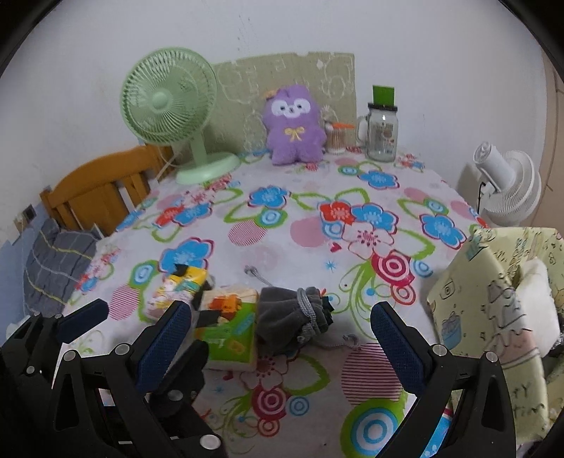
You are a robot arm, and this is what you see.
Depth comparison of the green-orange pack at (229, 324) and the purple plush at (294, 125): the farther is the purple plush.
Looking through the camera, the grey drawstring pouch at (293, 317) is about 16 cm away.
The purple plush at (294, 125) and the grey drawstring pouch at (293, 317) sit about 43 cm from each other.
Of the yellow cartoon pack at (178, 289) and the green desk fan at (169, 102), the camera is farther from the green desk fan.
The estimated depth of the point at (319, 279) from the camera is 22 cm.
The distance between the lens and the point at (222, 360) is 14 cm.
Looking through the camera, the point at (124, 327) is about 19 cm away.
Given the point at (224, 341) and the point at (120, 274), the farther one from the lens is the point at (120, 274).
